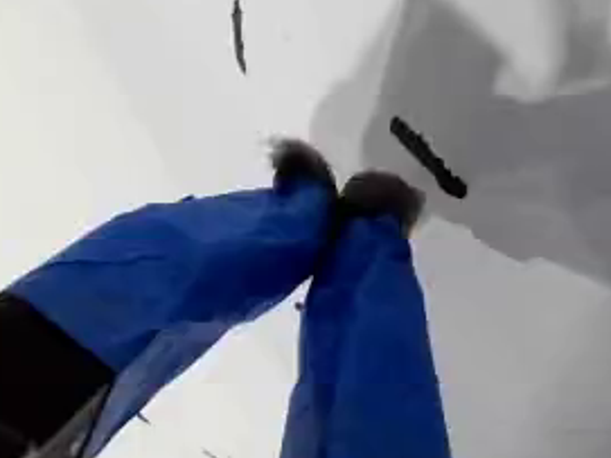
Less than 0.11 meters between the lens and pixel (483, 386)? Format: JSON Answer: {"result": false}
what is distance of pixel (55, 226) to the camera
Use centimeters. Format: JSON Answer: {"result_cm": 24.6}
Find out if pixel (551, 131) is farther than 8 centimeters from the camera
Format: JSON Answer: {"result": true}
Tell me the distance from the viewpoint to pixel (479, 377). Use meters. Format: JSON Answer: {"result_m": 0.178}
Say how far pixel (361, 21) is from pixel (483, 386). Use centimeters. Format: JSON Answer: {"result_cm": 6.2}
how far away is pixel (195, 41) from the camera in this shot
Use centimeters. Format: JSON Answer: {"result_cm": 20.3}
